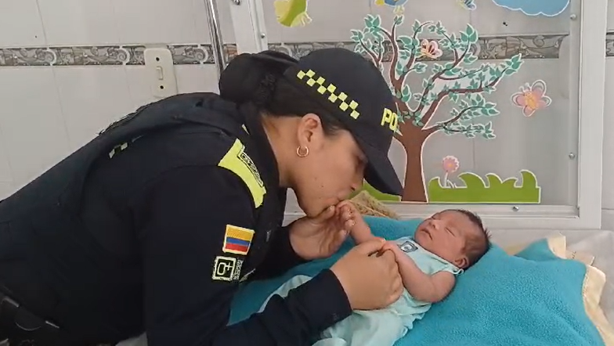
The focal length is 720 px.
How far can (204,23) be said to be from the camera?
1697 mm

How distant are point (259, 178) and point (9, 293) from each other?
42 cm

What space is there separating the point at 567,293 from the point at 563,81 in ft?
1.53

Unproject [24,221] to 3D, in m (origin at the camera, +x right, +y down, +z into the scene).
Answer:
(-0.43, 0.07, 1.08)

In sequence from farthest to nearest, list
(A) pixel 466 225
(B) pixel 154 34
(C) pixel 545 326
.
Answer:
1. (B) pixel 154 34
2. (A) pixel 466 225
3. (C) pixel 545 326

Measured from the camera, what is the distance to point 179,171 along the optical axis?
3.17ft

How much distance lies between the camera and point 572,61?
1.49 meters

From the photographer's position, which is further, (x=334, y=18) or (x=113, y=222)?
(x=334, y=18)

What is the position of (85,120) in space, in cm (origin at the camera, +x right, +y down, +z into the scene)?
(-59, -14, 191)

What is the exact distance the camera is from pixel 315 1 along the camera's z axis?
5.15 feet

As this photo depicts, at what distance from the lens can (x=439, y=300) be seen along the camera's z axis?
4.40 ft

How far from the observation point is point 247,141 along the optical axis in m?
1.04

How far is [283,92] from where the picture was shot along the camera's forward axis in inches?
41.9

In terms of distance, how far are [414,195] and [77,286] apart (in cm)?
87

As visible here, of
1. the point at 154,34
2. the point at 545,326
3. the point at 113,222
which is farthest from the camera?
the point at 154,34

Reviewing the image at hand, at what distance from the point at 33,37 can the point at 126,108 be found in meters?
0.29

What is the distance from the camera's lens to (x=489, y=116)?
1.58 m

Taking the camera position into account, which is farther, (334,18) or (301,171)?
(334,18)

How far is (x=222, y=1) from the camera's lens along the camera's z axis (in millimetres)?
1652

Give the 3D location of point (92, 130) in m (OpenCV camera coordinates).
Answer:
(-0.58, -0.11, 1.92)

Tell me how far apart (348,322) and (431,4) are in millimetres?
698

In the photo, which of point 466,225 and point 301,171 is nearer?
point 301,171

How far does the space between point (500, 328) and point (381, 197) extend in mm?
550
